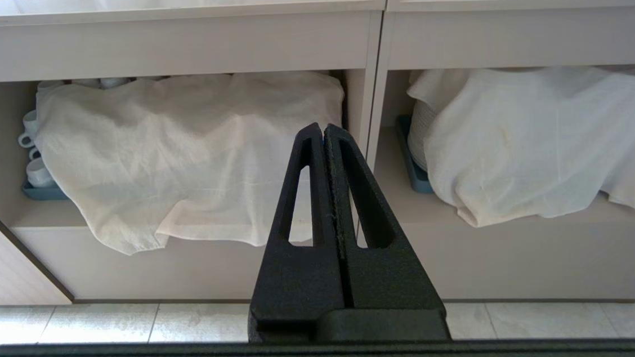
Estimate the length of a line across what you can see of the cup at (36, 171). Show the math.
Real size ≈ 7.0 cm
Edge pixels: (30, 161), (45, 187)
Size in pixels = √((45 - 30)² + (187 - 161)²) = 30 px
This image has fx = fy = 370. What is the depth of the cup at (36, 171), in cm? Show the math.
Depth = focal length × real size / size in pixels = 370 × 7.0 / 30 = 86.3 cm
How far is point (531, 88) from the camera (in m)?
0.689
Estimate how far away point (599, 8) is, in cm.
48.1
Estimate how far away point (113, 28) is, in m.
0.516
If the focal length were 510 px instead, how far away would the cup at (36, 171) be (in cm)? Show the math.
Depth = focal length × real size / size in pixels = 510 × 7.0 / 30 = 119.0 cm
